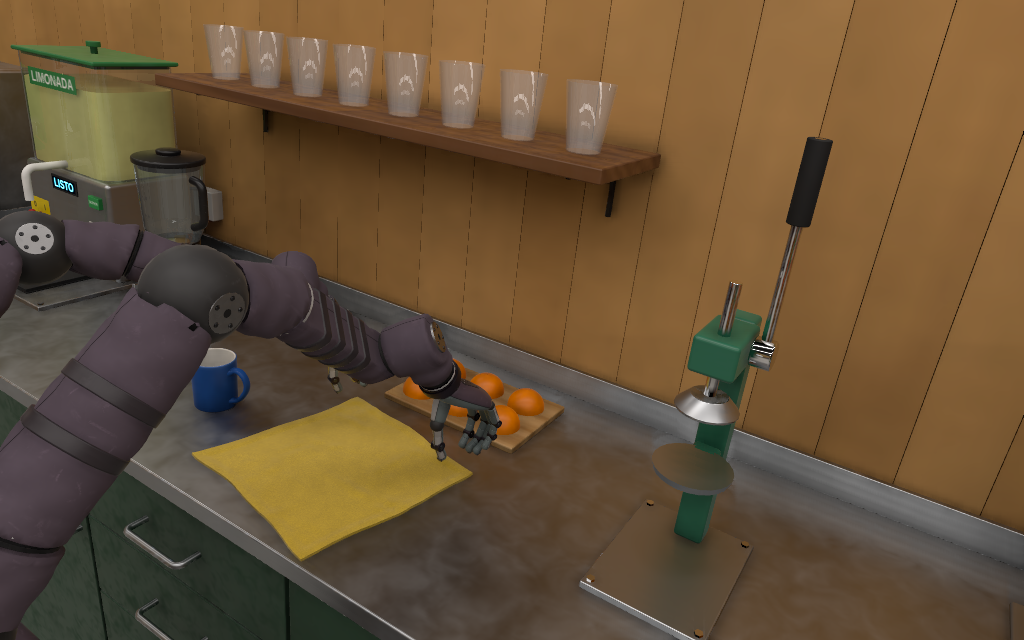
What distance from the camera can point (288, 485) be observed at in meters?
1.131

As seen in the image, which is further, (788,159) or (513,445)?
(513,445)

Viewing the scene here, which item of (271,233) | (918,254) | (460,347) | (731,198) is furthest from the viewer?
(271,233)

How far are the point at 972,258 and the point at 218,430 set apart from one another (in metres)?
1.240

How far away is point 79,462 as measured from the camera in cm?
60.6

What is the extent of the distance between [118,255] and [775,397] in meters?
1.074

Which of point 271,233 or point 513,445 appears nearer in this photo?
point 513,445

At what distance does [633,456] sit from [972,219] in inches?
25.79

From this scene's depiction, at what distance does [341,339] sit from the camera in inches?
34.55

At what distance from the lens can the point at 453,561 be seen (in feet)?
3.340

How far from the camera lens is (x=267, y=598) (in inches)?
42.72

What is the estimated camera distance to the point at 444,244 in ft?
5.196

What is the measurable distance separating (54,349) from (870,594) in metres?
1.548

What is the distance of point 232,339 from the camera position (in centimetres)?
158.3

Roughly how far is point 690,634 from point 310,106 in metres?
1.102

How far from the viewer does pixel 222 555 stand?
112.2 centimetres

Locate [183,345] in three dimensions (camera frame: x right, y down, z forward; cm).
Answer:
(-29.8, 2.3, 65.2)

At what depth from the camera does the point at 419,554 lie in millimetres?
1024

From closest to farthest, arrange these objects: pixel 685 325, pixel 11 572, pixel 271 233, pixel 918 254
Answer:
1. pixel 11 572
2. pixel 918 254
3. pixel 685 325
4. pixel 271 233

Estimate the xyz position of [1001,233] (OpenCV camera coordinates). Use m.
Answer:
(0.700, -0.124, 1.028)

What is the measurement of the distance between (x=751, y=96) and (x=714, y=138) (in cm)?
8.7

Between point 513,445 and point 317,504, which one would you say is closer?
point 317,504

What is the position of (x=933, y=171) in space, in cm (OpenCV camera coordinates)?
(61.7, -21.7, 105.1)
